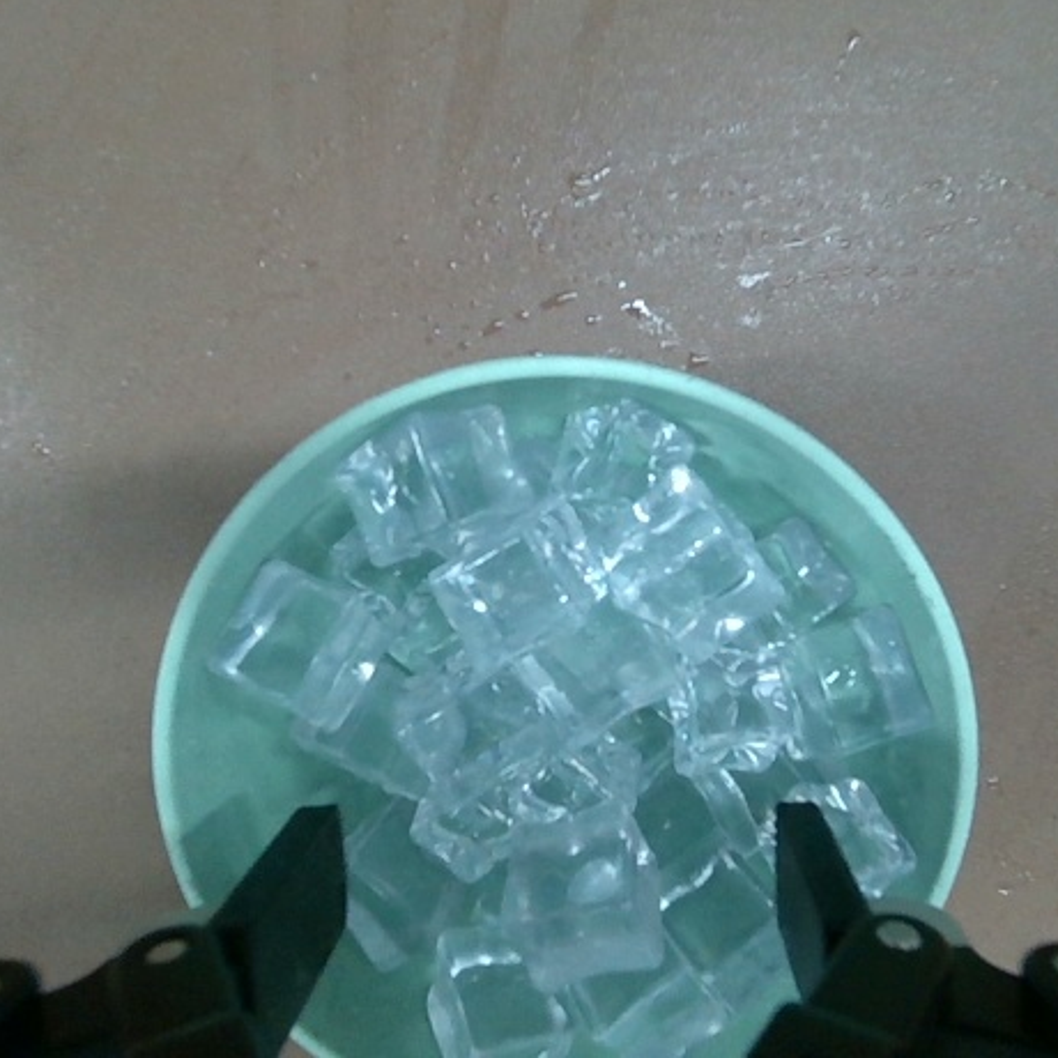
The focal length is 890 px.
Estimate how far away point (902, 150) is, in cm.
18.1
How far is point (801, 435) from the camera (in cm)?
13.3
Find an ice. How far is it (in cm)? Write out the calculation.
Position in the image: (486, 1010)
Endpoints: (428, 993), (546, 993)
Span in the image = 546 - 428 = 118 px
True span ≈ 2.1 cm
Distance from the camera = focal length · true span / span in the image = 890 · 2.1 / 118 = 15.8 cm
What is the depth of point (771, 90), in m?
0.18
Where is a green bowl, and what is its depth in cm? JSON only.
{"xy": [231, 771], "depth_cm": 15.2}
